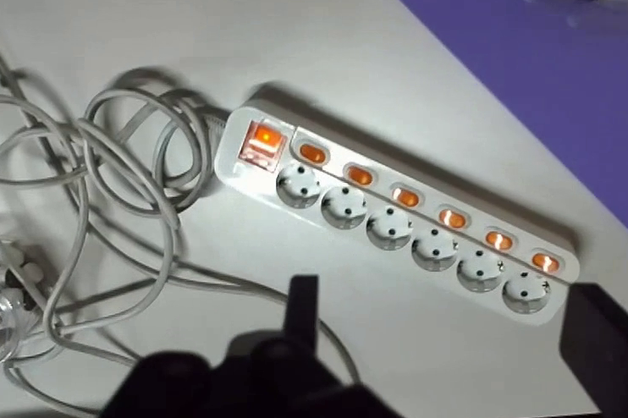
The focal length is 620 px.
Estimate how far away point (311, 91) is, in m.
0.523
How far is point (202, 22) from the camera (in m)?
0.518
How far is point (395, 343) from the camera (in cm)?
60.7
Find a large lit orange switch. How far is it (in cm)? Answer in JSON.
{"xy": [262, 145], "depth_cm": 50.9}
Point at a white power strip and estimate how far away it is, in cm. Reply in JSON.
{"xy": [413, 219], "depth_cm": 51.1}
